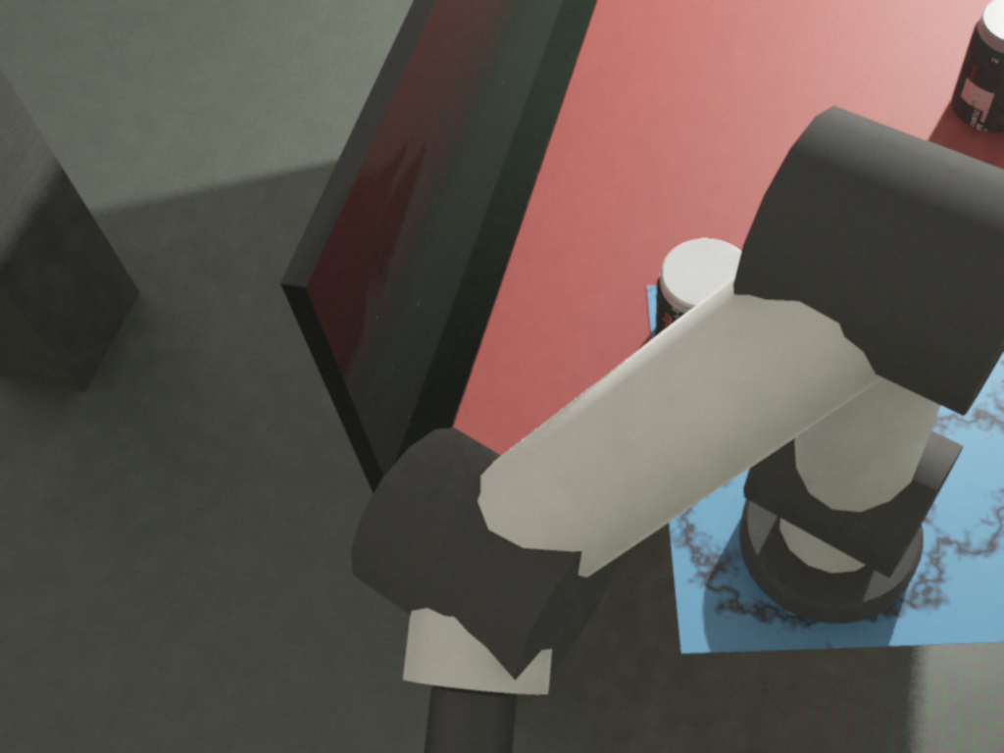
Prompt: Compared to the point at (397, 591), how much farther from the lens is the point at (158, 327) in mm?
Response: 1427 mm

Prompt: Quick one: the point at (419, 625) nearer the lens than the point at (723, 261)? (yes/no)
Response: yes

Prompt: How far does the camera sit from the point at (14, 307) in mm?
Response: 1728 mm

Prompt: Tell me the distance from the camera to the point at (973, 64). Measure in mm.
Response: 1032 mm

